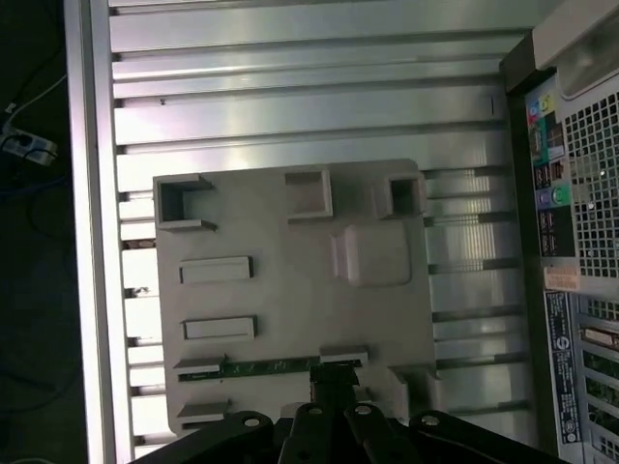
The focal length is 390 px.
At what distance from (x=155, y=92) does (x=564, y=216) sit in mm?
334

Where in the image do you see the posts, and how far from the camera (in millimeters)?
(309, 193), 309 millimeters

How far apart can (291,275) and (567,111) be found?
9.07 inches

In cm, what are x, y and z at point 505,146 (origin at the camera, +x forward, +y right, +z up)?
(32.3, 16.8, 7.8)

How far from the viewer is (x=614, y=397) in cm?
26.2

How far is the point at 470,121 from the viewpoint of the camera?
0.325 m

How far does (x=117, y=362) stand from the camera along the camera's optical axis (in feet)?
1.014

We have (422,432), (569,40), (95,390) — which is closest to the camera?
(422,432)

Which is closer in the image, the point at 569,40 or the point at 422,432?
the point at 422,432

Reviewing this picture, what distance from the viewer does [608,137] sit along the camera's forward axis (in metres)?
0.231

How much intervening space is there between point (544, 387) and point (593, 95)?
21.8cm

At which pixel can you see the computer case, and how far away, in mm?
(571,193), 265 mm

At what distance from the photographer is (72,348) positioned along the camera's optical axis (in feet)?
3.652

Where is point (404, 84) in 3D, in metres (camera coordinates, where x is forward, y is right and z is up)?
(0.325, 0.082, 0.130)

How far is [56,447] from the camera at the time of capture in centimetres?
110.6

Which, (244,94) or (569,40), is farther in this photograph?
(244,94)

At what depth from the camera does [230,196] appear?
0.309m

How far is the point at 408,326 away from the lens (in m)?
0.310

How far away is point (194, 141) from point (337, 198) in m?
0.128

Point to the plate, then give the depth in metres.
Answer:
(291, 291), 0.307 metres
